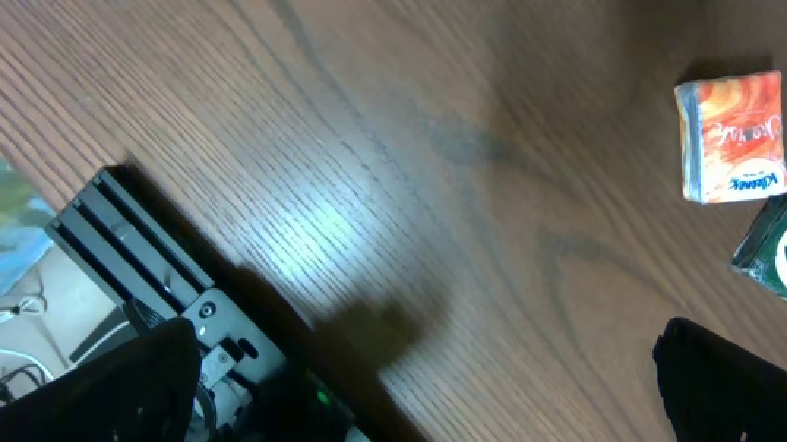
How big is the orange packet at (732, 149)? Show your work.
Physical size: about 7.1 cm
Endpoints: (727, 78), (737, 199)
Size in pixels = sqrt((737 - 727)^2 + (199 - 78)^2) = 121 px
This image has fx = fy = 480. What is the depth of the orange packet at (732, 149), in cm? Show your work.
Distance = focal length * physical size / size in pixels = 480 * 7.1 / 121 = 28.2 cm
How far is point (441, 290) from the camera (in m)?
0.318
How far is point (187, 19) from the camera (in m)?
0.313
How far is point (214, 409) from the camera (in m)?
0.287
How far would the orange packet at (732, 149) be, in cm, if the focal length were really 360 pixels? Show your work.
Distance = focal length * physical size / size in pixels = 360 * 7.1 / 121 = 21.1 cm
